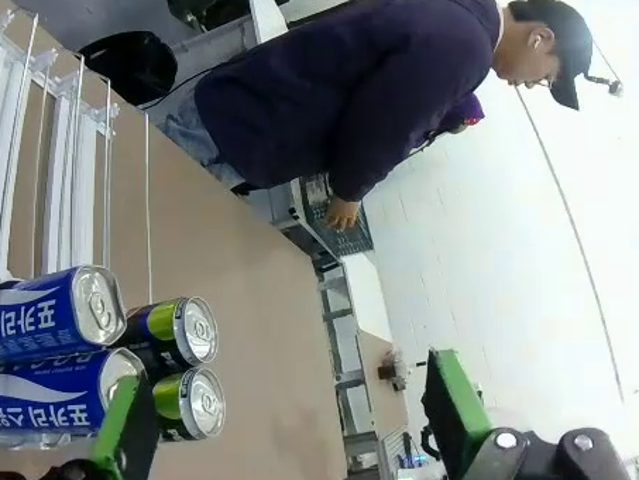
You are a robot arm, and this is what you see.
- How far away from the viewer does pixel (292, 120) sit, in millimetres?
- about 1006 mm
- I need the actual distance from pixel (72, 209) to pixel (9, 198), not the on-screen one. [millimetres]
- about 92 mm
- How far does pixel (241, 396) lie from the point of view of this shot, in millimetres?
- about 772 mm
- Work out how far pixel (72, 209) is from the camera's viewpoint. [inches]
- about 19.2 in
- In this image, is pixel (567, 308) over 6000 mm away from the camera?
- no
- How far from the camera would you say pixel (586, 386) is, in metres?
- about 3.613 m
